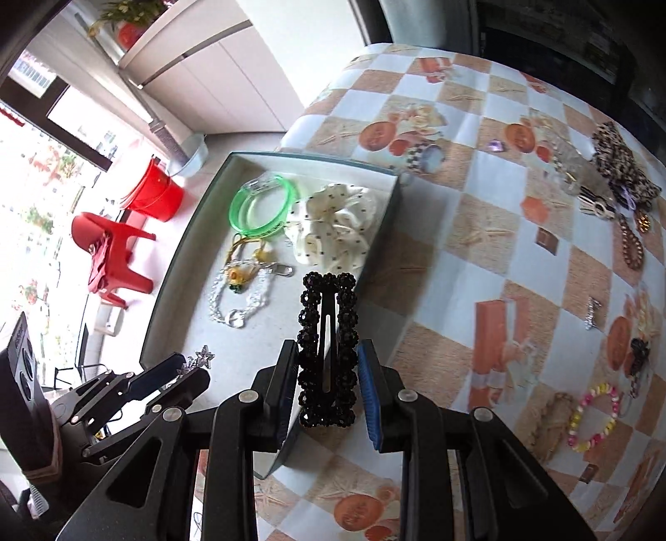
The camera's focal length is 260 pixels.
The true width of the black beaded hair clip at pixel (327,399) is 1.0 in.
The distance between the lens and the black beaded hair clip at pixel (327,399) is 4.5 in.
